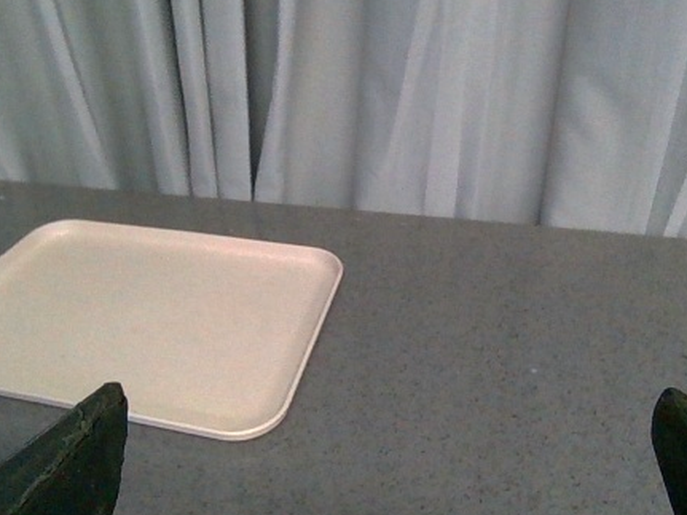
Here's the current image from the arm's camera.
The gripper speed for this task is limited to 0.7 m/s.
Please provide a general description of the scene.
A pale, pinkish-cream tray with rounded corners lies empty on the left side of a dark grey, speckled surface. Light grey curtains hang in folds behind the surface. Two dark gripper fingers are visible at the lower left and right edges of the view.
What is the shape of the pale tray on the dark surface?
Rectangular with rounded corners
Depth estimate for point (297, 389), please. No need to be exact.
44 cm
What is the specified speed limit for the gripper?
0.7 m/s
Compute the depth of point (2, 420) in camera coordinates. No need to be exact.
42 cm
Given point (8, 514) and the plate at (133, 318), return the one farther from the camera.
the plate at (133, 318)
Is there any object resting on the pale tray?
No, there is nothing resting on the tray.
